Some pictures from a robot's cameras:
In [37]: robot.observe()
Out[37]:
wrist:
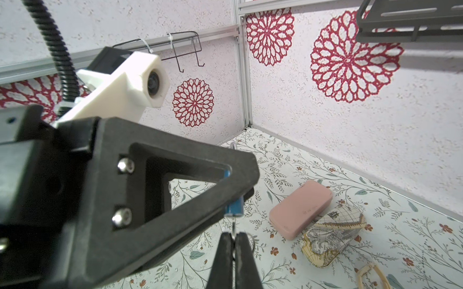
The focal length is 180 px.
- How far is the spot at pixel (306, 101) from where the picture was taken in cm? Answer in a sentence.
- The spot at pixel (306, 101) has a depth from the camera of 59.4 cm.
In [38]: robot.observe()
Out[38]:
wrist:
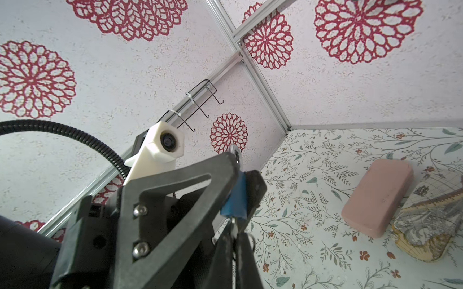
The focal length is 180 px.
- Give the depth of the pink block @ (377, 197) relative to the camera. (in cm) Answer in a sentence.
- From the lens, the pink block @ (377, 197) is about 34.7 cm away.
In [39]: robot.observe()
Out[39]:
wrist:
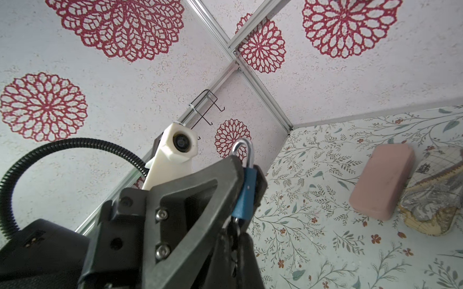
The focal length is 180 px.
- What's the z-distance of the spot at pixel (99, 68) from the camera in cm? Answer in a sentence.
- The camera's distance to the spot at pixel (99, 68) comes out to 53.1 cm.
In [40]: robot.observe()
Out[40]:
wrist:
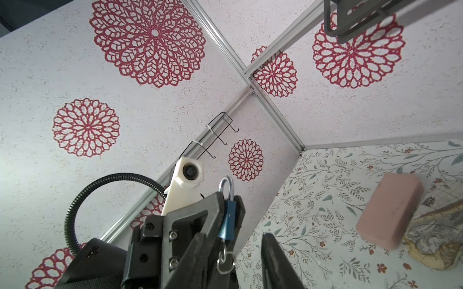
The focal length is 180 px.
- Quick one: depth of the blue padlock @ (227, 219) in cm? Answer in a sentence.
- Along the camera's viewing axis, the blue padlock @ (227, 219) is 13.1 cm out.
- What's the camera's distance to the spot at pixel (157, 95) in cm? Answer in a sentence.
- Looking through the camera, the spot at pixel (157, 95) is about 64.6 cm away.
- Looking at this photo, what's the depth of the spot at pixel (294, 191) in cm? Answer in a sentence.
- As far as I can tell, the spot at pixel (294, 191) is 66.9 cm from the camera.
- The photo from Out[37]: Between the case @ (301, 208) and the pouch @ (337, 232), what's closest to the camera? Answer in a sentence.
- The nearer to the camera, of the case @ (301, 208) and the pouch @ (337, 232), is the pouch.
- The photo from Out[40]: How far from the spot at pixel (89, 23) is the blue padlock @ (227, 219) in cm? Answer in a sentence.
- The blue padlock @ (227, 219) and the spot at pixel (89, 23) sit about 75.9 cm from each other.
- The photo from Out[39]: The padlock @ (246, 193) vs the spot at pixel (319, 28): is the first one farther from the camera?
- No.
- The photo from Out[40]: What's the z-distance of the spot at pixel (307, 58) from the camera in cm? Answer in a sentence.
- The camera depth at the spot at pixel (307, 58) is 56.1 cm.
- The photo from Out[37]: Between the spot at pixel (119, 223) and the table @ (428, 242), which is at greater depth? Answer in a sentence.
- Ranking the spot at pixel (119, 223) and the table @ (428, 242) by depth, the farther comes out as the table @ (428, 242).
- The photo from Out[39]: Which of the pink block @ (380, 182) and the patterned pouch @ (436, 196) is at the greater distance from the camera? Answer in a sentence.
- Of the pink block @ (380, 182) and the patterned pouch @ (436, 196), the more distant from the viewpoint is the pink block.
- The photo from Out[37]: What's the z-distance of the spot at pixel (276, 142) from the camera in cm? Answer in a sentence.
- In camera coordinates, the spot at pixel (276, 142) has a depth of 68.0 cm.
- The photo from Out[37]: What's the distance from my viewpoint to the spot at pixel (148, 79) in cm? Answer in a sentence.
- Measured from the camera, the spot at pixel (148, 79) is 13.8 cm away.
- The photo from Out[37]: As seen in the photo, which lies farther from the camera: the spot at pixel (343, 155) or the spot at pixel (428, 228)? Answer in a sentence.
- When the spot at pixel (343, 155) and the spot at pixel (428, 228) are compared by camera distance, the farther is the spot at pixel (343, 155).
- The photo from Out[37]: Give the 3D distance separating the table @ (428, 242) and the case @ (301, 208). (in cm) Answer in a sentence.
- In the real scene, the table @ (428, 242) and the case @ (301, 208) are separated by 24.0 cm, point to point.
